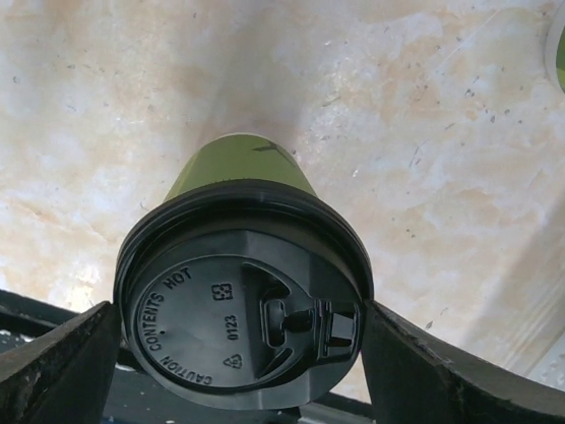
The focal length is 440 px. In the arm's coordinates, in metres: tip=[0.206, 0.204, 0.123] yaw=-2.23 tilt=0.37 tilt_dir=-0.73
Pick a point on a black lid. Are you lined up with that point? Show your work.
Black lid: pixel (243, 285)
Going straight down, the gripper lands at: (239, 307)
Offset right in the picture ≈ 0.001 m
Offset up in the picture ≈ 0.016 m
Picture right, in the arm's axes = (cos(yaw), sin(yaw)) = (cos(-2.23), sin(-2.23)) = (-0.612, -0.790)
Picture up, in the arm's axes = (-sin(yaw), cos(yaw)) = (0.790, -0.612)
Move = offset right * picture right + offset up * picture up = 0.001 * (-0.612, -0.790) + 0.016 * (0.790, -0.612) = (0.012, -0.011) m
Target = tip + move = (0.206, 0.204) + (0.012, -0.011) = (0.218, 0.193) m
Length of the move = sqrt(0.012^2 + (-0.011)^2) = 0.016 m
Lined up (within 0.02 m)? 0.016 < 0.02, so yes
